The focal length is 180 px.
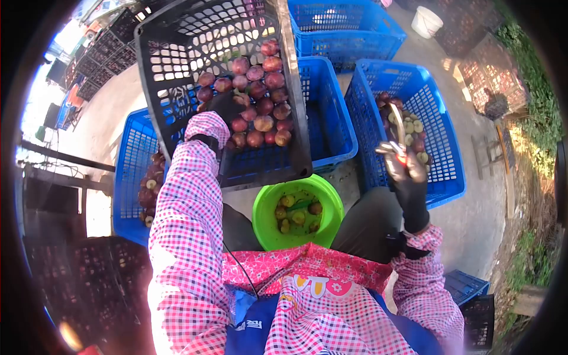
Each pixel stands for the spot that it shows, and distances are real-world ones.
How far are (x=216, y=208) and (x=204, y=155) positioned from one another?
0.097 metres

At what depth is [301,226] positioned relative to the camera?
0.747 meters

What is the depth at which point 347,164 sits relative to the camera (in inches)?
29.98

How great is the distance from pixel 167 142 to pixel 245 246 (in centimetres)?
34.6

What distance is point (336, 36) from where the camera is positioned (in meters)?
0.546

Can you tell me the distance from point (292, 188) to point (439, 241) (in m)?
0.575

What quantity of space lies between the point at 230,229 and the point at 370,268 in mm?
381

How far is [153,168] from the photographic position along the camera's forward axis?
2.381 ft

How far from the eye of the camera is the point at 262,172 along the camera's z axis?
46.8 centimetres

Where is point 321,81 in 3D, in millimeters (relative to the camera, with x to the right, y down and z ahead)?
(109, -381, 608)

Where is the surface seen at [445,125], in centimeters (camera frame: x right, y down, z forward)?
(59.8, -22.0, 49.1)

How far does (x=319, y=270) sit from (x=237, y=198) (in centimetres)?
51.9

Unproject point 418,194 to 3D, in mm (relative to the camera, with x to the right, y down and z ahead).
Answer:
(211, 21, 249)

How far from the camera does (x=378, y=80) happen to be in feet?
1.990

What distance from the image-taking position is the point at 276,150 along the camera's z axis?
559 millimetres

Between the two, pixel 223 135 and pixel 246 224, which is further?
pixel 246 224

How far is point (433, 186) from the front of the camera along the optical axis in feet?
2.052

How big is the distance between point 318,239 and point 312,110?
1.814 ft

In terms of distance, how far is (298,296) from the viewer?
0.242 metres
